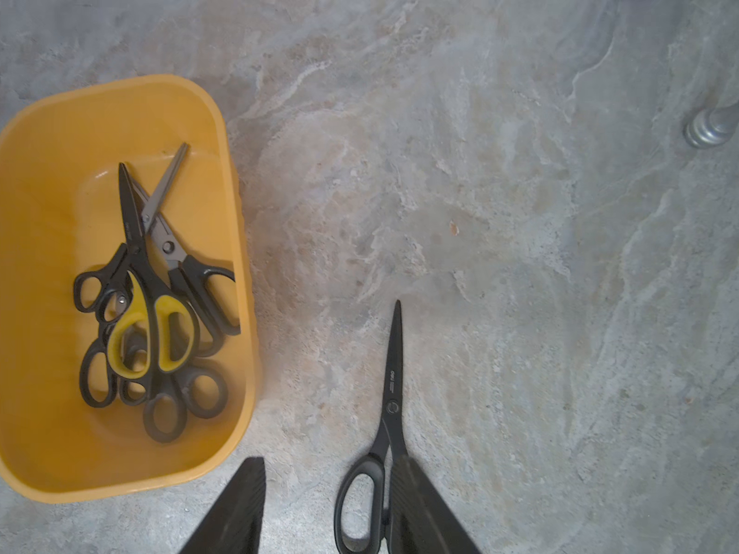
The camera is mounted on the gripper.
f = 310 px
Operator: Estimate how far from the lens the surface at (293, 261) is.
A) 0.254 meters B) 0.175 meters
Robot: A
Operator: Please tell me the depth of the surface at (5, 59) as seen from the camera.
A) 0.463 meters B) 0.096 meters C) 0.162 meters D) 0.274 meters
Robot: D
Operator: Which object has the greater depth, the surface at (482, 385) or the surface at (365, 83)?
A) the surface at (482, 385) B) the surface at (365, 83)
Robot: B
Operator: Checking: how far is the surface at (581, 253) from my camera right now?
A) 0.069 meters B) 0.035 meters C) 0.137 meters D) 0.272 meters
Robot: D
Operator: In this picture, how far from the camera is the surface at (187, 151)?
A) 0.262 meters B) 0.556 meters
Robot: A
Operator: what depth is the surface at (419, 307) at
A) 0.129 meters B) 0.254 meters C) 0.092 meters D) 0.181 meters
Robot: B
